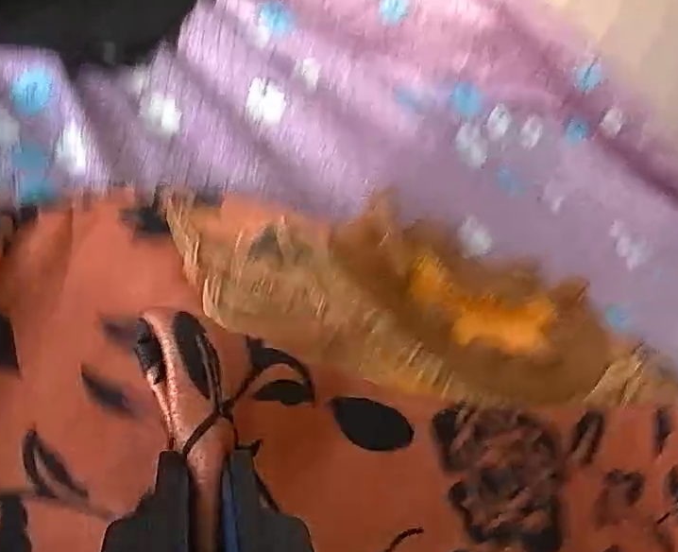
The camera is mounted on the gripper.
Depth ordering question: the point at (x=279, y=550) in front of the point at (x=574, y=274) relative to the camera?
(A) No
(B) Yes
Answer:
B
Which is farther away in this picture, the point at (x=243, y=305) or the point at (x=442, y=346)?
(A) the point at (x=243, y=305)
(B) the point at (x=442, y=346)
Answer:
B
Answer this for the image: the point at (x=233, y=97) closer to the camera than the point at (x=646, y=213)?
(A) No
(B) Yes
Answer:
B
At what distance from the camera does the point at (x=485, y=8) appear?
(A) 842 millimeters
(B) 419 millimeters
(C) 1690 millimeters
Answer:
B
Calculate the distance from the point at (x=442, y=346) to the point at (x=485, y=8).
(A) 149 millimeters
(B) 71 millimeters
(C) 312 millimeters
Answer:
C
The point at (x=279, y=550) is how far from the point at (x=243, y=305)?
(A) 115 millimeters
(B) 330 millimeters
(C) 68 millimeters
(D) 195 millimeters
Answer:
A
